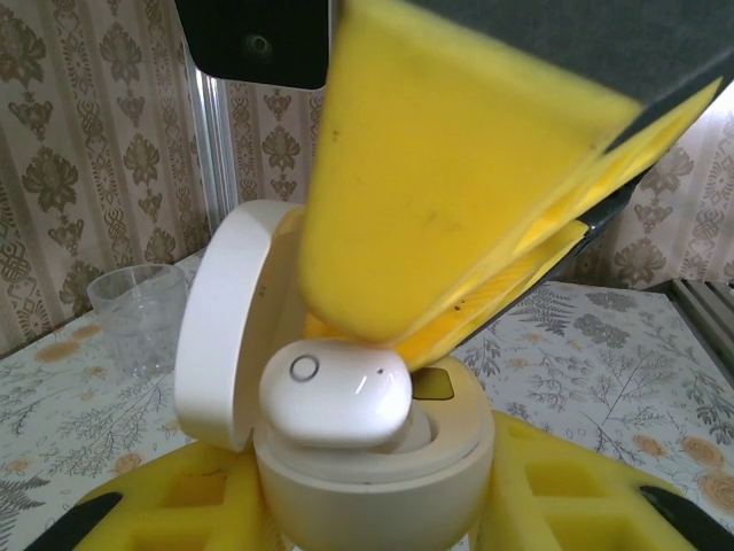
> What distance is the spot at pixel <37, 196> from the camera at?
I'd estimate 19.3 in.
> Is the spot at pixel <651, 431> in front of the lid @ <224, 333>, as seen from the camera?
no
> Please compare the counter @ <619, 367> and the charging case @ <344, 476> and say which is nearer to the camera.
I'd say the charging case.
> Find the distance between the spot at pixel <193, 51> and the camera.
That's 4.9 in.
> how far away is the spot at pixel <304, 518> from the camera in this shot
I'd say 2.4 in.
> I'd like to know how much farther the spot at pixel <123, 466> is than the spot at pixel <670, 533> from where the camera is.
Around 10.9 in, I think.
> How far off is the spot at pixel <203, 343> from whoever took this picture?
Roughly 2.2 in from the viewpoint.
